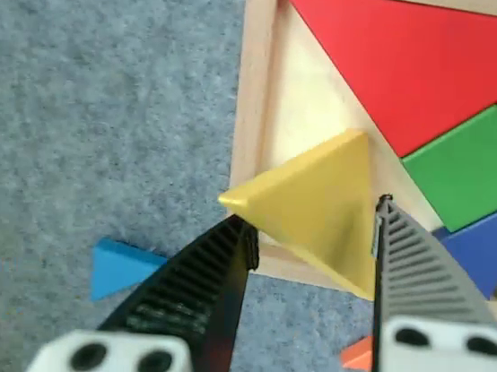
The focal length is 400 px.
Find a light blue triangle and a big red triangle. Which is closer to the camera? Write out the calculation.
Light blue triangle: pixel (121, 264), depth ≈ 17.8 cm
Big red triangle: pixel (423, 66), depth ≈ 12.8 cm
Comparison: 12.8 < 17.8
Closer: big red triangle
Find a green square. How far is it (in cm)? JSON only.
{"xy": [475, 169], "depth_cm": 13.9}
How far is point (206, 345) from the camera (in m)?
0.08
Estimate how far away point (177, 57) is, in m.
0.15
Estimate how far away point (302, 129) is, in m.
0.15
